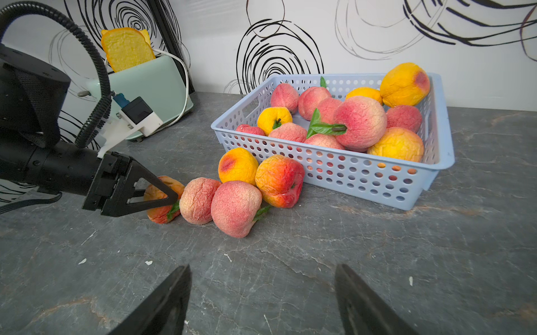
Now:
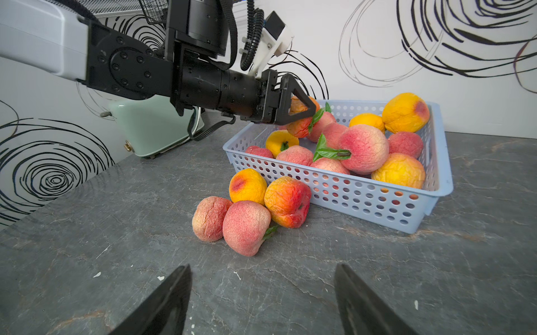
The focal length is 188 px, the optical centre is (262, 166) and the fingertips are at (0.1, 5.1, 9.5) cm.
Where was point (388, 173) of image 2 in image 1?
[385, 148]
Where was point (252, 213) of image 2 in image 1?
[242, 194]
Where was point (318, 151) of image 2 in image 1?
[312, 127]
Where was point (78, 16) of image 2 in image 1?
out of view
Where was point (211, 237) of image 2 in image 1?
[200, 219]
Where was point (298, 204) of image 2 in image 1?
[290, 183]
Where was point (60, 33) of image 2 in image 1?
out of view
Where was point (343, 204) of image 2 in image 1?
[338, 182]
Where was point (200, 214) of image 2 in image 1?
[187, 196]
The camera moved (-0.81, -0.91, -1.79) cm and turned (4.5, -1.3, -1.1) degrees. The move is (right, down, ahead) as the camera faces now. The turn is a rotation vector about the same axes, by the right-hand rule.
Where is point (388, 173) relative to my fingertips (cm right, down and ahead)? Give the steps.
Same point in image 1: (385, 148)
Lens distortion: small
Corrected for the turn = (385, 148) rotated by (-4.5, 1.3, 1.1) degrees = (391, 165)
Disparity in y = 165 − 173 = -8 px, too small to triangulate
Depth by eye ≈ 26.8 cm
Right of the camera = (x − centre x) × depth ÷ focal length = (388 − 262) × 26.8 ÷ 188 = 18.0 cm
Down from the camera = (y − centre y) × depth ÷ focal length = (173 − 166) × 26.8 ÷ 188 = 1.0 cm
Offset = (right, down, depth) − fingertips = (18.0, 1.0, 26.8) − (0.1, 5.1, 9.5) = (17.9, -4.1, 17.3) cm
Between the fingers? no
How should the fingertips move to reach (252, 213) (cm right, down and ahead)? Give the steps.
Same point in image 1: (242, 194)
Lens distortion: small
Corrected for the turn = (242, 194) rotated by (-4.5, 1.3, 1.1) degrees = (245, 209)
Disparity in x = 245 − 252 = -7 px, too small to triangulate
Depth by eye ≈ 24.6 cm
Right of the camera ≈ -1.3 cm
Down from the camera ≈ 5.8 cm
Offset = (right, down, depth) − fingertips = (-1.3, 5.8, 24.6) − (0.1, 5.1, 9.5) = (-1.4, 0.7, 15.1) cm
Between the fingers? no
